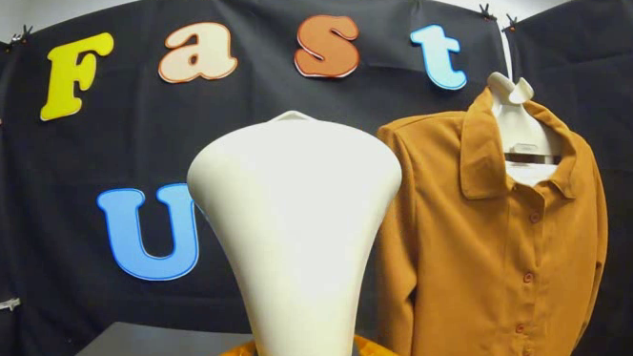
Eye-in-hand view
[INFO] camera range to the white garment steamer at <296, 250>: 10.5 cm
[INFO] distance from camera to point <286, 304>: 10.2 cm
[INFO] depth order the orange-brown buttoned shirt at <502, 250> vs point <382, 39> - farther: point <382, 39>
